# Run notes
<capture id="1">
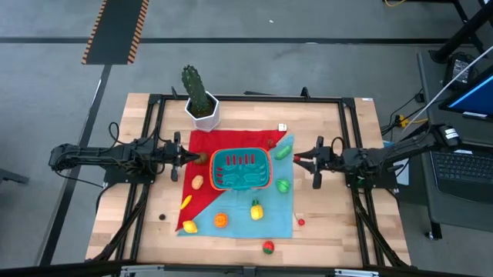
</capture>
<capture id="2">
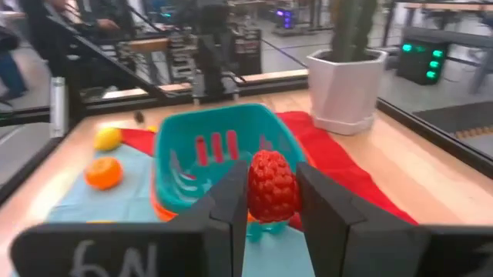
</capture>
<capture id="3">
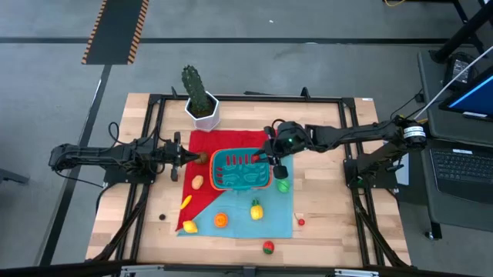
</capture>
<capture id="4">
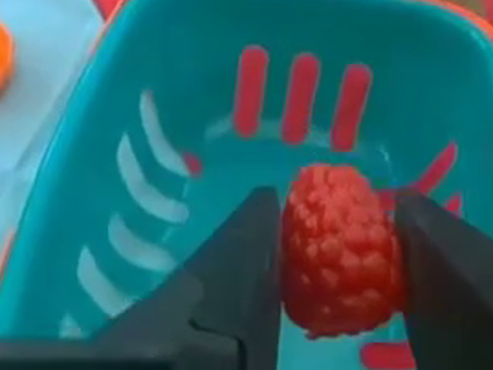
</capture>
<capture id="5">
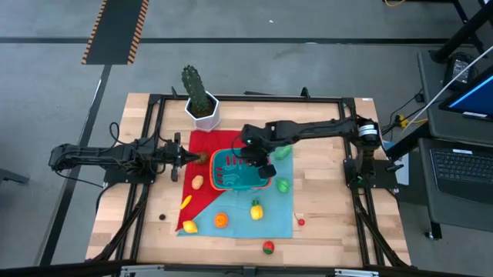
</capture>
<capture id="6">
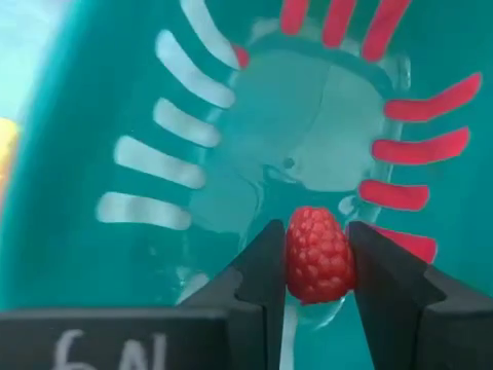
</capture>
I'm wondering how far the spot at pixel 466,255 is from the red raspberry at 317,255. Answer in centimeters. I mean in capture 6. 6.3 cm
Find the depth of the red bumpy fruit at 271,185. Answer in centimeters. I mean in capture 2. 9.5 cm
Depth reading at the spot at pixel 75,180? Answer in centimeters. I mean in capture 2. 41.5 cm
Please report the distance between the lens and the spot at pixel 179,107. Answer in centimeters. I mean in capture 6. 19.3 cm
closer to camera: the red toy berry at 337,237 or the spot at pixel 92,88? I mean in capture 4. the red toy berry at 337,237
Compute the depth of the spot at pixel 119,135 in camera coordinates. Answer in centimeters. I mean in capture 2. 49.9 cm
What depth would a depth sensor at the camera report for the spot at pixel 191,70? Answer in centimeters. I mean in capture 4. 29.3 cm
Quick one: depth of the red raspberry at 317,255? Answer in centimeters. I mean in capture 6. 9.8 cm
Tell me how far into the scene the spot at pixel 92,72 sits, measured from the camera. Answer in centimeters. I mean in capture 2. 63.2 cm
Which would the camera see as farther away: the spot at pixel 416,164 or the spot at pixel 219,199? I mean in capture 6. the spot at pixel 219,199
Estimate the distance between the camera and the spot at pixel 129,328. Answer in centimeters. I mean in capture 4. 6.3 cm
